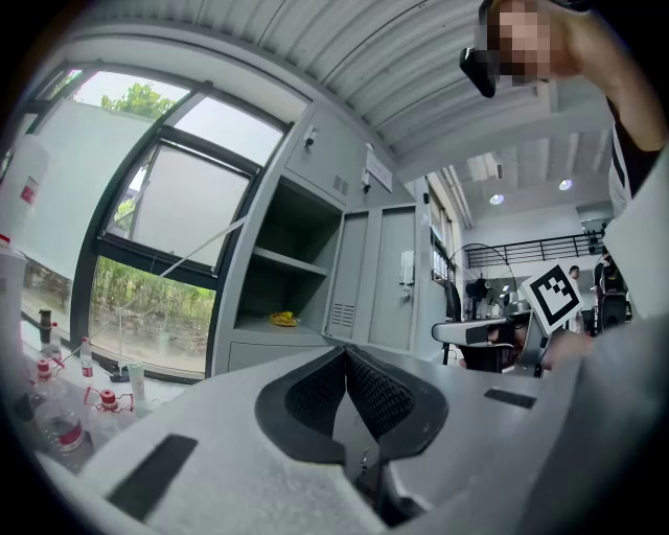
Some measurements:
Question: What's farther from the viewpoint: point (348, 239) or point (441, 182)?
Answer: Point (441, 182), it's more distant.

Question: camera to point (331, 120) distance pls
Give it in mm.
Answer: Looks like 545 millimeters.

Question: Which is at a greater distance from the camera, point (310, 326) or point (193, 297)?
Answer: The farther one is point (193, 297).

